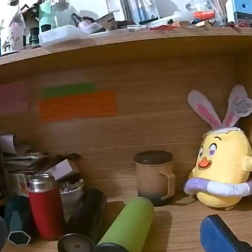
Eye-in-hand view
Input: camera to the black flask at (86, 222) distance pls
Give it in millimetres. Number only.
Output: 393
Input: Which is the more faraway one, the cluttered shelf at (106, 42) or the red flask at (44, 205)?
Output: red flask
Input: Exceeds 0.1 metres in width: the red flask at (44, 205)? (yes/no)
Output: No.
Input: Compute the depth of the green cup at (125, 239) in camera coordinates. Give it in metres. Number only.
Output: 0.319
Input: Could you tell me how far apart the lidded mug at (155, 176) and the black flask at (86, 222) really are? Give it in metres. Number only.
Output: 0.199
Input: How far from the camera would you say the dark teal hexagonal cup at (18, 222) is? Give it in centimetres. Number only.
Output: 41.3
